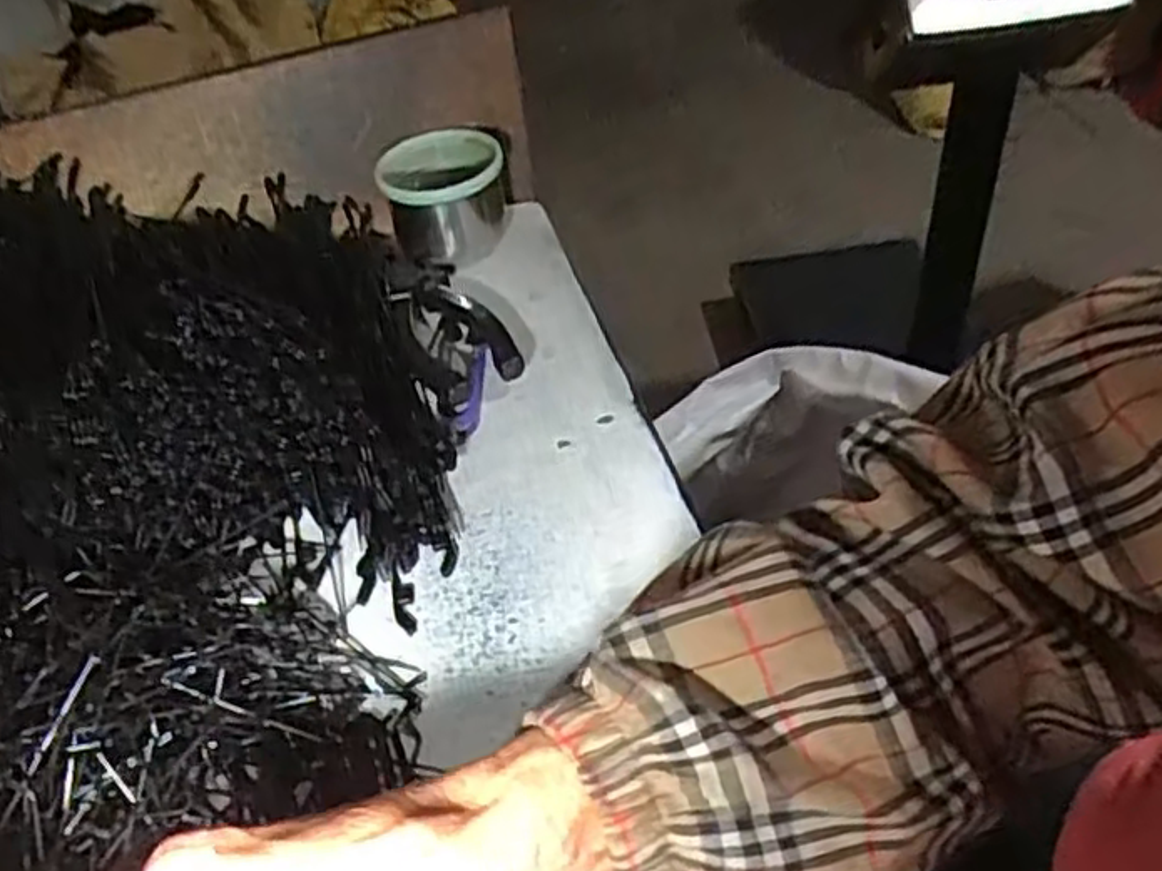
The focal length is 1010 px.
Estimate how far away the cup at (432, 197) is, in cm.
57.1
